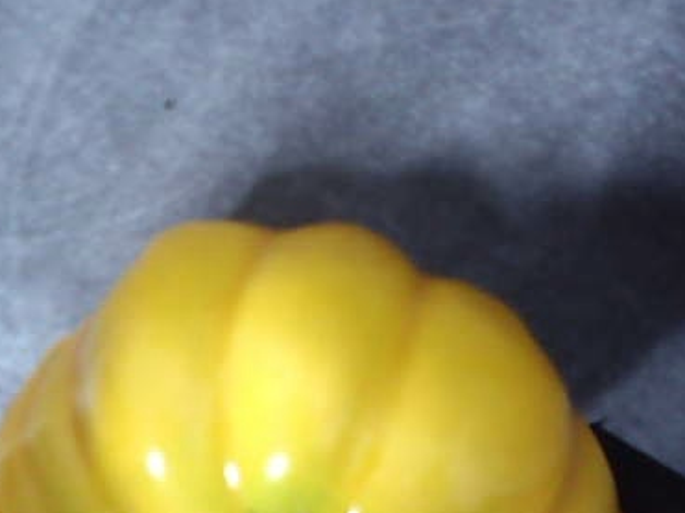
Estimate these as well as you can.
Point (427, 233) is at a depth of 13 centimeters.
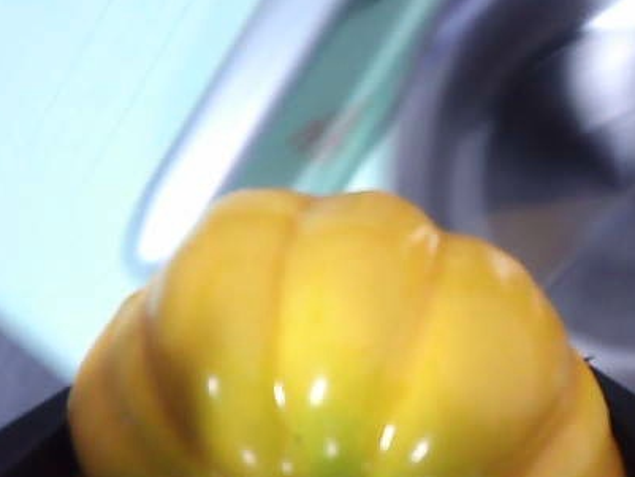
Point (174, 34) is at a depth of 24 centimeters.
